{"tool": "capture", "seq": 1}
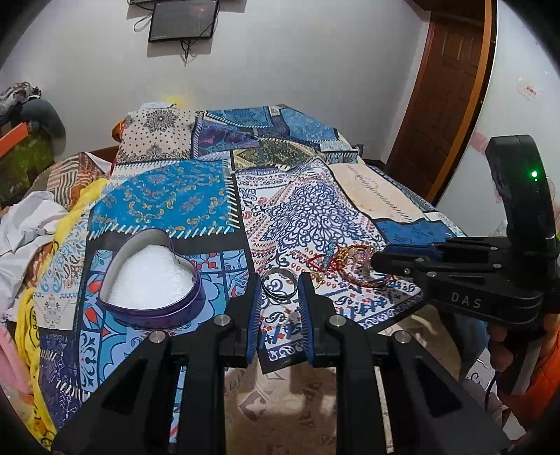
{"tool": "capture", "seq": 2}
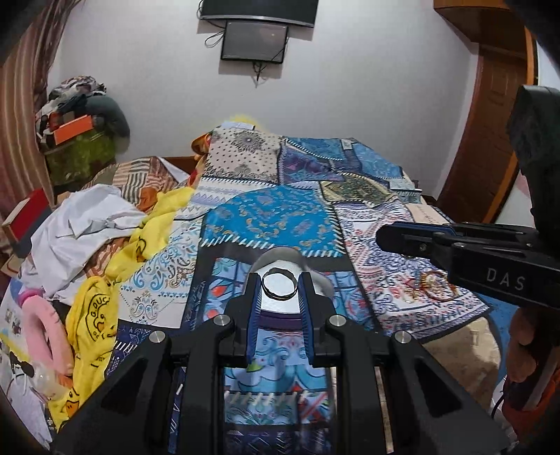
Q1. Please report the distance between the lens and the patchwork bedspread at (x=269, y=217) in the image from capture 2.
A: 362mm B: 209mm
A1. A

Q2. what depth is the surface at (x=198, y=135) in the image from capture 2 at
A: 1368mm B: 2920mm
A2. A

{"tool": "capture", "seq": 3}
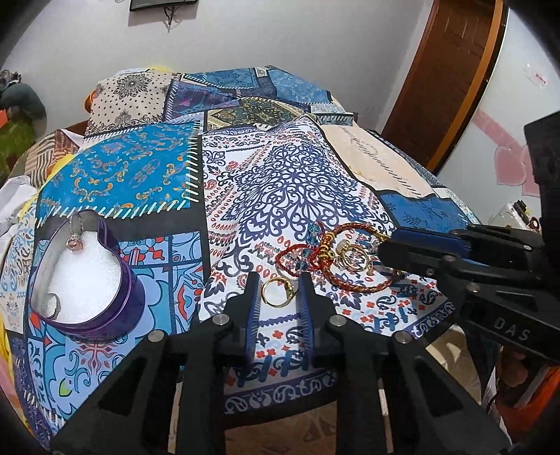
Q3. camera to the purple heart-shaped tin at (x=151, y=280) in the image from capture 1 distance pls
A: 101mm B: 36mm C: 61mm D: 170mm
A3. D

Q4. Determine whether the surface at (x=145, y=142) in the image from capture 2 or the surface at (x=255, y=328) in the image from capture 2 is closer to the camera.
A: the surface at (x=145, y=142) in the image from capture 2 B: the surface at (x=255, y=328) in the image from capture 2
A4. B

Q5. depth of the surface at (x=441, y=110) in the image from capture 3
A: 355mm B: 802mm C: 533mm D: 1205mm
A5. D

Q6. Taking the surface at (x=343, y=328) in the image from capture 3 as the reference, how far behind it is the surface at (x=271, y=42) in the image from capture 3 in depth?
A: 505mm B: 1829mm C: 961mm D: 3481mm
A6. C

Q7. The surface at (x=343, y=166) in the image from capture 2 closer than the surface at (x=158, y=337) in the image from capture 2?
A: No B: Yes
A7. A

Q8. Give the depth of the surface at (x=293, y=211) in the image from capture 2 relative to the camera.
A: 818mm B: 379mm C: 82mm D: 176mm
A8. B

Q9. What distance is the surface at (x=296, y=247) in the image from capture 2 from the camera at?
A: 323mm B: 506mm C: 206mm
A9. A

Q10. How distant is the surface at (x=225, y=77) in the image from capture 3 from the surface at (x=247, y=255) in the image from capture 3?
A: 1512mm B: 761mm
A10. B

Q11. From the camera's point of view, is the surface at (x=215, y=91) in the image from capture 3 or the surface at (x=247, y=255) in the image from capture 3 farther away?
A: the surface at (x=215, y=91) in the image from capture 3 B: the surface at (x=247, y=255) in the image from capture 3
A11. A

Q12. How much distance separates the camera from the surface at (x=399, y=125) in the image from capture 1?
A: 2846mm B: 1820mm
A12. B

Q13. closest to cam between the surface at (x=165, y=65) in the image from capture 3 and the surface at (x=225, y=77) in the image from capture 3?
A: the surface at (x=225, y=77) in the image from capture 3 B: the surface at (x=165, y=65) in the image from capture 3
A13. A

